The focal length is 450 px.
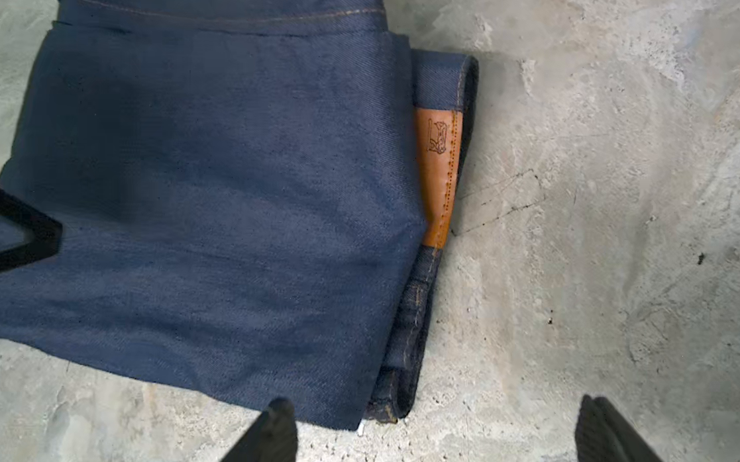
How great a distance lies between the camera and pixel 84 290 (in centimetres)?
29.0

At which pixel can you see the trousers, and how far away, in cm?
[222,189], 28.5 cm

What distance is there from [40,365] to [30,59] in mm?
249

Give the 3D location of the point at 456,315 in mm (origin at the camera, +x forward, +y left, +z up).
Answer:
(234, -46, -40)

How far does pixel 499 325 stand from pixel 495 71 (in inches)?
5.36

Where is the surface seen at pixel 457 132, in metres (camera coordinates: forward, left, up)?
(0.225, -0.047, 0.048)

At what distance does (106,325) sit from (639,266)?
287 millimetres

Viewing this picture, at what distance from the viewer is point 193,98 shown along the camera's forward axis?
0.292 metres

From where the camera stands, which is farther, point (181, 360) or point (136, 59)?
point (136, 59)

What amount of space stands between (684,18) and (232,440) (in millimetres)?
331

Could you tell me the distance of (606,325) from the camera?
20.7cm

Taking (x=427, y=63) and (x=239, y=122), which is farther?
(x=239, y=122)

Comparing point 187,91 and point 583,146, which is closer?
point 583,146

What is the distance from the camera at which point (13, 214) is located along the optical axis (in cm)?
23.5

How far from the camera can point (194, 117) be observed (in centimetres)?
29.1

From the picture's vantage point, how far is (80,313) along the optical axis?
0.286 meters

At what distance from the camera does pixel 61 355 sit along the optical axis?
11.68 inches

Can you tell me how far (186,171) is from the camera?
0.967 ft
